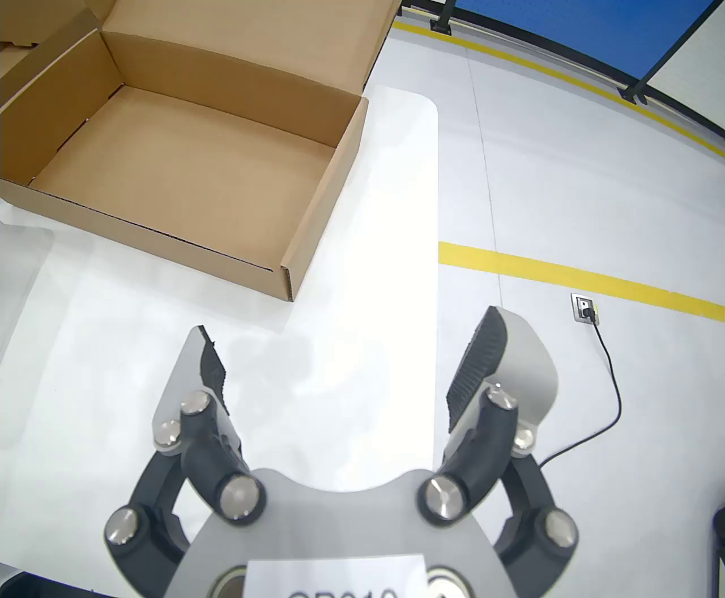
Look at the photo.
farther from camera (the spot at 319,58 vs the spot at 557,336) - The spot at 557,336.
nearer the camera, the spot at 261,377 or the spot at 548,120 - The spot at 261,377.
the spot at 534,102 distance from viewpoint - 137.8 cm.
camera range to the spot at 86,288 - 23.2 cm.
